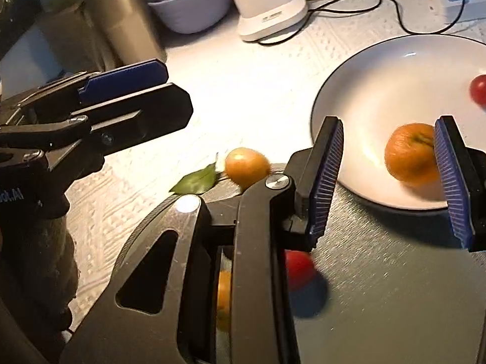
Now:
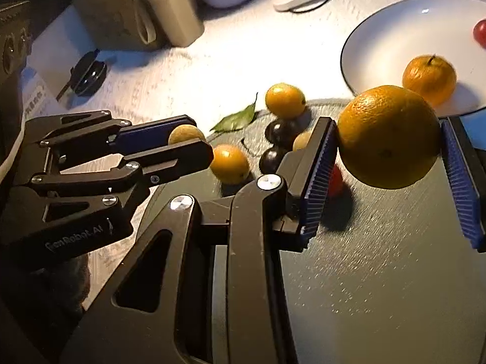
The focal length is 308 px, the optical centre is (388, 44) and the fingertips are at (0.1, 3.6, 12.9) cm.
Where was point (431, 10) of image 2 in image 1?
[419, 53]
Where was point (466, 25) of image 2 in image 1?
[461, 74]
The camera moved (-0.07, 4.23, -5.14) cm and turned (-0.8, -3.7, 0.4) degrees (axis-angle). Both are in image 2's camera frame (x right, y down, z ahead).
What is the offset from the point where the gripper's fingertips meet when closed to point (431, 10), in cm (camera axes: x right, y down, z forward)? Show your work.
In image 1: (419, 53)
Lens distortion: small
Without the rotation = (419, 53) rotated by (0.8, 3.7, -0.4) degrees = (439, 48)
Shift in y = 48 - 10 = 38 px
Pixels from centre = 48 - 44 = 4 px
Depth = (focal length * move down - pixels from centre * move ahead) / shift = (308 * 4.23 - 4 * (-5.14)) / 38 = (1302.84 - (-20.56)) / 38 = 1323.4 / 38 = 34.8 cm
Right of the camera = (x - centre x) * depth / focal length = (431 - 388) * 34.8 / 308 = 4.9 cm
Down from the camera = (y - centre y) * depth / focal length = (10 - 44) * 34.8 / 308 = -3.8 cm
Offset = (right, down, depth) - fingertips = (4.9, -3.8, 34.8) - (0.1, 3.6, 12.9) = (4.8, -7.4, 21.9) cm
Would the fingertips close on that exact spot? no
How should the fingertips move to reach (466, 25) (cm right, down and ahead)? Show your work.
In image 1: (461, 74)
Lens distortion: small
Without the rotation = (461, 74) rotated by (0.8, 3.7, -0.4) degrees = (482, 70)
Shift in y = 70 - 25 = 45 px
Pixels from centre = 70 - 44 = 26 px
Depth = (focal length * move down - pixels from centre * move ahead) / shift = (308 * 4.23 - 26 * (-5.14)) / 45 = (1302.84 - (-133.64)) / 45 = 1436.48 / 45 = 31.9 cm
Right of the camera ≈ 8.3 cm
Down from the camera ≈ -2.0 cm
Offset = (right, down, depth) - fingertips = (8.3, -2.0, 31.9) - (0.1, 3.6, 12.9) = (8.2, -5.6, 19.0) cm
Would the fingertips close on that exact spot? no
